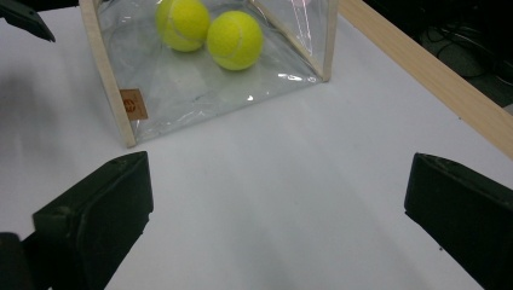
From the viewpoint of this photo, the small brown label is 24 cm away.
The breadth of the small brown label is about 2 cm.
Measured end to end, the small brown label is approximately 3 cm.
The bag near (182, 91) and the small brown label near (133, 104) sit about 8 cm from each other.
